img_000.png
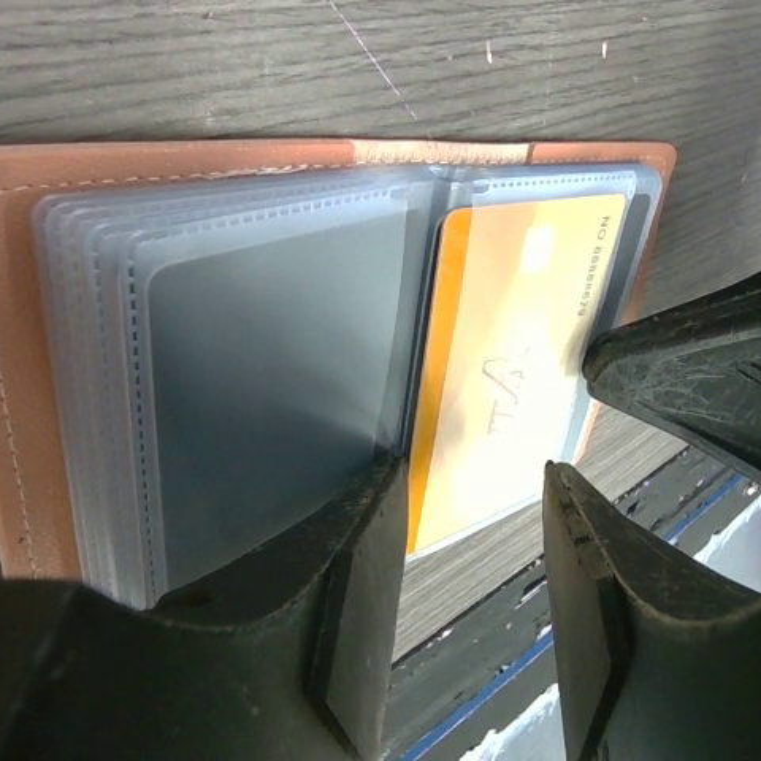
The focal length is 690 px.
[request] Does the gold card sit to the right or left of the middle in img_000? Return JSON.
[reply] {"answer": "right"}
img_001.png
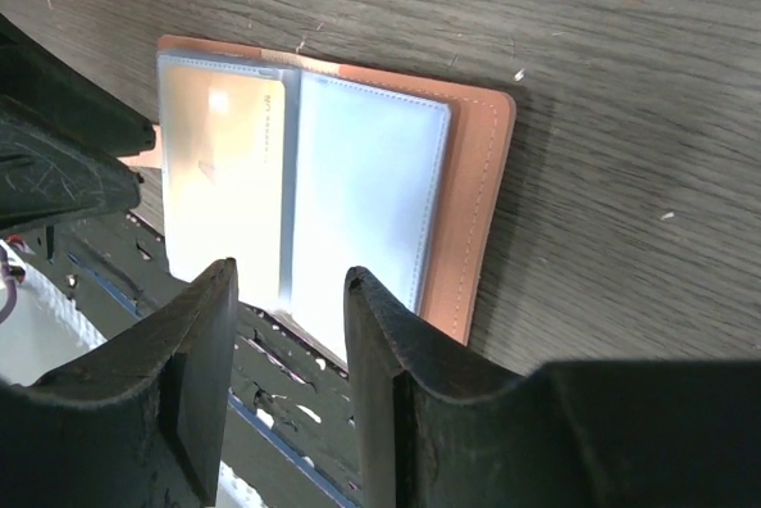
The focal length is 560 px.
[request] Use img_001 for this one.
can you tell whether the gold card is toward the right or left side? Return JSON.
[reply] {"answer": "left"}
